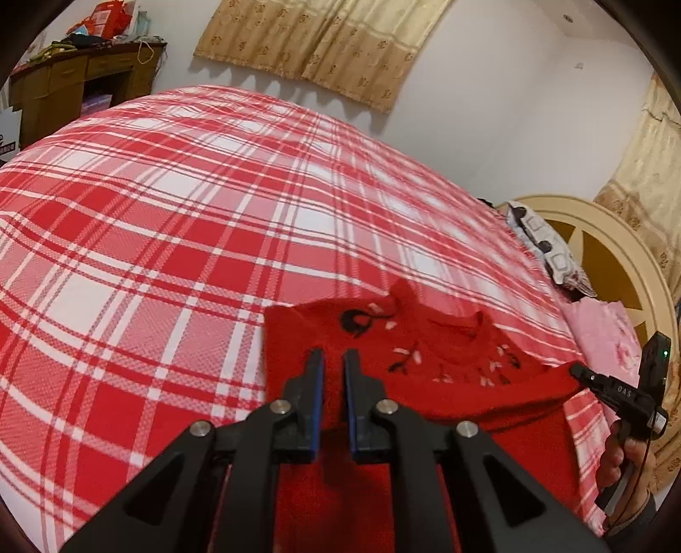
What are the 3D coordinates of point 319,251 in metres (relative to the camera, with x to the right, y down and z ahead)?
(-0.014, -0.038, 0.251)

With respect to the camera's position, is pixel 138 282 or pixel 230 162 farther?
pixel 230 162

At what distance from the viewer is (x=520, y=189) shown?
4.510ft

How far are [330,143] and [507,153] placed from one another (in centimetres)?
184.0

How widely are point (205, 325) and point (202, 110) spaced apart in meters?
0.560

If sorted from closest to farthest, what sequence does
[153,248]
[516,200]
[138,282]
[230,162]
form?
[138,282]
[153,248]
[230,162]
[516,200]

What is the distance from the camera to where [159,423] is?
10.5 cm

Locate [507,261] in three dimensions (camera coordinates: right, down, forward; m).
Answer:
(0.487, -0.081, 0.606)

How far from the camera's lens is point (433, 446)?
0.064 metres

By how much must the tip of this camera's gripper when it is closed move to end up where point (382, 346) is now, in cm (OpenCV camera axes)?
(3.9, 0.9, 6.9)

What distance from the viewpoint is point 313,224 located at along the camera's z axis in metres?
0.279

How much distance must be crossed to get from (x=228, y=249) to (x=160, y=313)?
85 mm

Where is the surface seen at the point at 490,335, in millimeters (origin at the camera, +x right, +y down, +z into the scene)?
(198, 57, 282)

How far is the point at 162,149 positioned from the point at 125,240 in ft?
0.622

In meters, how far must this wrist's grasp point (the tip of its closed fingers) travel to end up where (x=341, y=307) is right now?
0.068

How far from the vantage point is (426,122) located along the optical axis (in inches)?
62.13

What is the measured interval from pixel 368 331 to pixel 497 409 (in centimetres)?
13.3

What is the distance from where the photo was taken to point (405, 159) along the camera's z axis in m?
0.914

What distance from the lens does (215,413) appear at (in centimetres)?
12.5

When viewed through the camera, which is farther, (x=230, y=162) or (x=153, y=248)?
(x=230, y=162)

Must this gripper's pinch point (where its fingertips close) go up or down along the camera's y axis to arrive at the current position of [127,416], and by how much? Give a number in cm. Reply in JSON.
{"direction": "down", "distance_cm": 3.4}

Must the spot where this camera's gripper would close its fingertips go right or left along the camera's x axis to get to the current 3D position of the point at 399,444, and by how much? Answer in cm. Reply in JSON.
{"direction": "right", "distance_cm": 1.8}

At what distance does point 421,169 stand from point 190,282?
0.987 metres

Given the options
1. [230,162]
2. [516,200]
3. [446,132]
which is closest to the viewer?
[230,162]

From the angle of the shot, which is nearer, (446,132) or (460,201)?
(460,201)

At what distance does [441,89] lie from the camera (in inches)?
53.87

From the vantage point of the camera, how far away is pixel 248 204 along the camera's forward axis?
0.259 m
